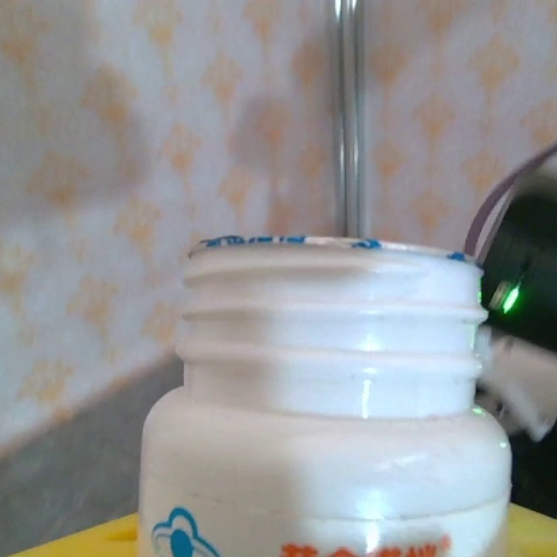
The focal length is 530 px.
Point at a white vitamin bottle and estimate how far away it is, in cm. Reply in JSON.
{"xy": [327, 446], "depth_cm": 5.4}
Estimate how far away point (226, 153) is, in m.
0.628
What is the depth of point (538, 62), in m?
0.578
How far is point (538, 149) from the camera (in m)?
0.616
